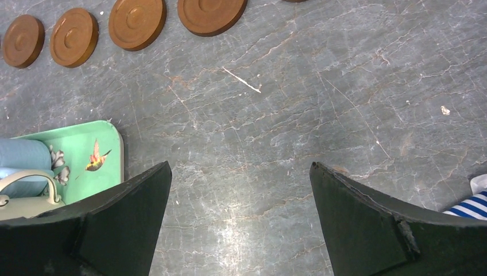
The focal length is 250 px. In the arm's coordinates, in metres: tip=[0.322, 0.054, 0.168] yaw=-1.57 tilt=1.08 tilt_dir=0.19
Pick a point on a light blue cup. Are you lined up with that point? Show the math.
Light blue cup: pixel (24, 153)
Going straight down, the gripper lands at: (284, 173)
Gap right in the image ≈ -0.402 m
Gap up in the image ≈ 0.032 m
Image right, in the arm's axes = (cos(yaw), sin(yaw)) = (cos(-1.57), sin(-1.57)) = (0.001, -1.000)
Image up, in the arm's axes = (-sin(yaw), cos(yaw)) = (1.000, 0.001)
Move = gap right * image right + gap up * image up = -0.402 * (0.001, -1.000) + 0.032 * (1.000, 0.001) = (0.032, 0.402) m
New position = tip + move = (0.322, 0.054) + (0.032, 0.402) = (0.354, 0.456) m
Distance to move = sqrt(0.032^2 + 0.402^2) = 0.403 m
Lined up (within 0.02 m)? 0.403 >= 0.02, so no
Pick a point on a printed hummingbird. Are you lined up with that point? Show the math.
Printed hummingbird: pixel (97, 160)
Going straight down, the gripper lands at: (284, 173)
Gap right in the image ≈ -0.298 m
Gap up in the image ≈ 0.022 m
Image right, in the arm's axes = (cos(yaw), sin(yaw)) = (cos(-1.57), sin(-1.57)) = (0.001, -1.000)
Image up, in the arm's axes = (-sin(yaw), cos(yaw)) = (1.000, 0.001)
Move = gap right * image right + gap up * image up = -0.298 * (0.001, -1.000) + 0.022 * (1.000, 0.001) = (0.022, 0.298) m
New position = tip + move = (0.322, 0.054) + (0.022, 0.298) = (0.344, 0.352) m
Distance to move = sqrt(0.022^2 + 0.298^2) = 0.299 m
Lined up (within 0.02 m)? 0.299 >= 0.02, so no
